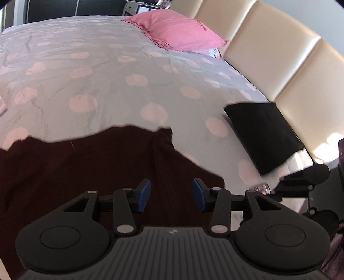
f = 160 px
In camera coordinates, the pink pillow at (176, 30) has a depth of 687 mm.
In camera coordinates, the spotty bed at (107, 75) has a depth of 389 mm.
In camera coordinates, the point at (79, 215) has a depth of 60 mm.
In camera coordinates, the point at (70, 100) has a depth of 290 mm.
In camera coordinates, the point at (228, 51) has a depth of 887 mm.
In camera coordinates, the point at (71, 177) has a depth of 194 mm.
